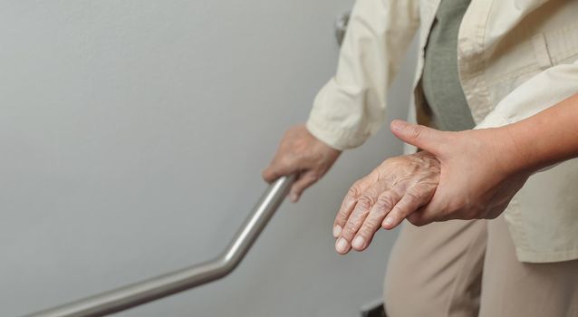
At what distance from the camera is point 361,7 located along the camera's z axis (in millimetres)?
917

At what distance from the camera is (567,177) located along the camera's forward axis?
2.24 feet

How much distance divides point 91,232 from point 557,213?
2.15ft

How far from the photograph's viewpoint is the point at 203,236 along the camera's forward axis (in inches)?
44.3

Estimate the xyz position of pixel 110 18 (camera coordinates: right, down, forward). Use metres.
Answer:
(-0.24, -0.19, 0.89)

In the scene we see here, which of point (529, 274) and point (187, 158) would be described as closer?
point (529, 274)

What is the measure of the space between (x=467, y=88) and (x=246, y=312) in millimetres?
696

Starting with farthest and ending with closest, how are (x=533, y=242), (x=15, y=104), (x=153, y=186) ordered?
(x=153, y=186)
(x=15, y=104)
(x=533, y=242)

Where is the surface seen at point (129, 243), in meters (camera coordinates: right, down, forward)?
(-0.25, 0.13, 1.04)

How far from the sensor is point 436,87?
2.59 feet

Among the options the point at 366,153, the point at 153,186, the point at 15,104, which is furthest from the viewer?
the point at 366,153

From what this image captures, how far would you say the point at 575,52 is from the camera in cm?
66

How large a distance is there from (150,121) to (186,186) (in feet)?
0.45

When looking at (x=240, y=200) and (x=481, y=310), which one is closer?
(x=481, y=310)

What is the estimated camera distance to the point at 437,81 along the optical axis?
79 cm

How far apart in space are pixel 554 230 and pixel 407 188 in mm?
229

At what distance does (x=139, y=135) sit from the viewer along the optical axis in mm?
976

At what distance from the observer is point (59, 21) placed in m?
0.85

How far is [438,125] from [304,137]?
0.19 metres

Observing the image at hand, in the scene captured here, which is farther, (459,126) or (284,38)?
(284,38)

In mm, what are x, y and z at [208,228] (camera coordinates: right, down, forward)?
(-136, 119, 1124)

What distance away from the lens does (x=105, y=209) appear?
3.26 ft

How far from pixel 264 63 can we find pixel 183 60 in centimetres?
15
